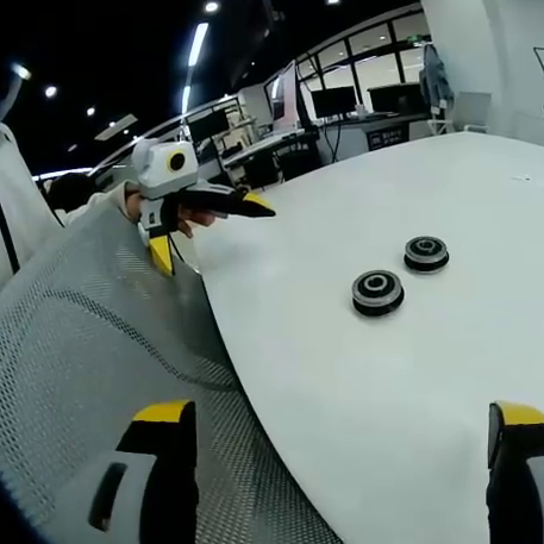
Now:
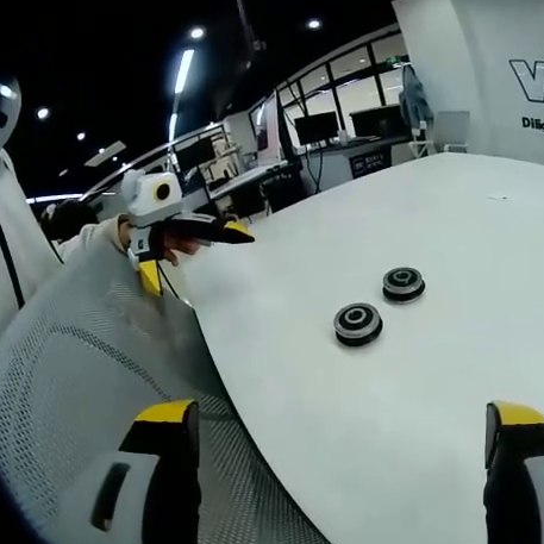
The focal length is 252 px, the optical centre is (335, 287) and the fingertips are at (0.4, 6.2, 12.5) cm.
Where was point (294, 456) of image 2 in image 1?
[300, 433]
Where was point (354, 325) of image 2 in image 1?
[373, 293]
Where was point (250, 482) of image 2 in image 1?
[252, 458]
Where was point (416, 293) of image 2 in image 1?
[439, 264]
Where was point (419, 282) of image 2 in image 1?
[443, 253]
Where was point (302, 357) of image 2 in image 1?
[316, 326]
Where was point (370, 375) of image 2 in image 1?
[387, 349]
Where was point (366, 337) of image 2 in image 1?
[386, 306]
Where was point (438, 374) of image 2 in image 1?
[460, 351]
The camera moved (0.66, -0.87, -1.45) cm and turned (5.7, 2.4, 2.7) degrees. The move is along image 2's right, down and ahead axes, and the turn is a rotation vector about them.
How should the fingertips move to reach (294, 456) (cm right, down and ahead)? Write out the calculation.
Match in image 1: (300, 433)
Lens distortion: too large to triangulate
Estimated depth ≈ 14.9 cm
Right of the camera ≈ -2.9 cm
Down from the camera ≈ 12.0 cm
From the fingertips = (right, down, depth) - fingertips = (-2.9, 12.0, 14.9) - (0.4, 6.2, 12.5) = (-3.3, 5.8, 2.4) cm
Would the fingertips close on that exact spot? no
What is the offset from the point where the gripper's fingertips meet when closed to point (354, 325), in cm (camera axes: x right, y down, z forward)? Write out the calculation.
Match in image 1: (373, 293)
Lens distortion: small
Without the rotation = (373, 293) rotated by (-5.7, -2.4, -2.7) degrees = (363, 317)
Parallax in x = 363 - 354 = 9 px, too small to triangulate
Estimated depth ≈ 21.8 cm
Right of the camera = (x - centre x) · depth / focal length = (354 - 335) · 21.8 / 252 = 1.6 cm
Down from the camera = (y - centre y) · depth / focal length = (325 - 287) · 21.8 / 252 = 3.3 cm
From the fingertips = (right, down, depth) - fingertips = (1.6, 3.3, 21.8) - (0.4, 6.2, 12.5) = (1.2, -2.9, 9.3) cm
Would the fingertips close on that exact spot? no
